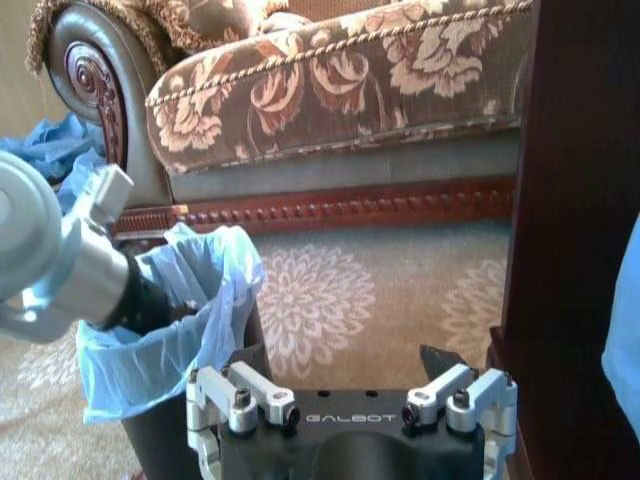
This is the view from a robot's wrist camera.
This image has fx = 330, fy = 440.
Q: Could you figure out which of the point at column 100, row 140 and the point at column 331, row 270 is farther away?
A: The point at column 100, row 140.
Q: Estimate the camera's range to the point at column 61, row 176. In centimetres, please. A rough figure will do.
A: 138 cm.
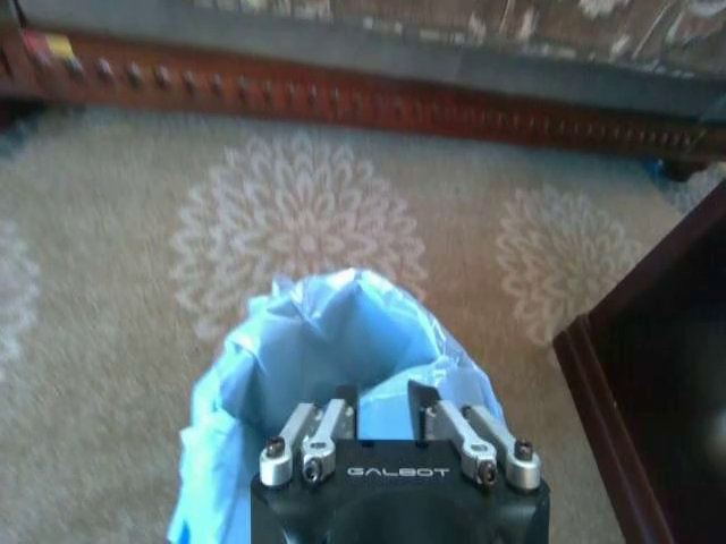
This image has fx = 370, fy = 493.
Q: Estimate the camera's range to the point at column 68, row 385. In centimetres, please. A rough figure will do.
A: 48 cm.
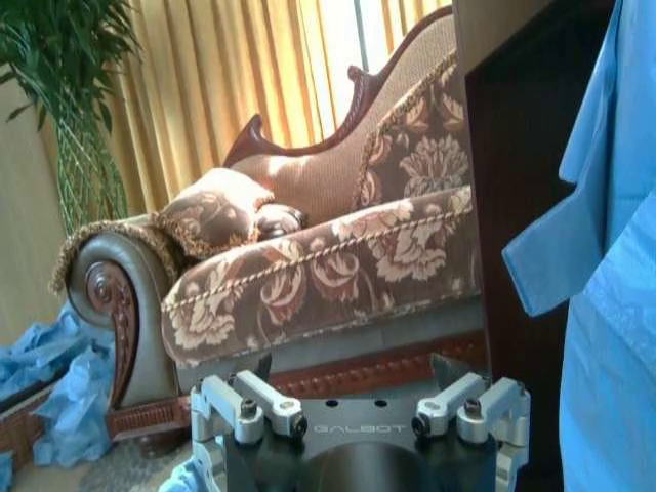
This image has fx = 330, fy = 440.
Q: Estimate the camera's range to the point at column 407, row 425. In centimetres, please. A rough figure will do.
A: 13 cm.
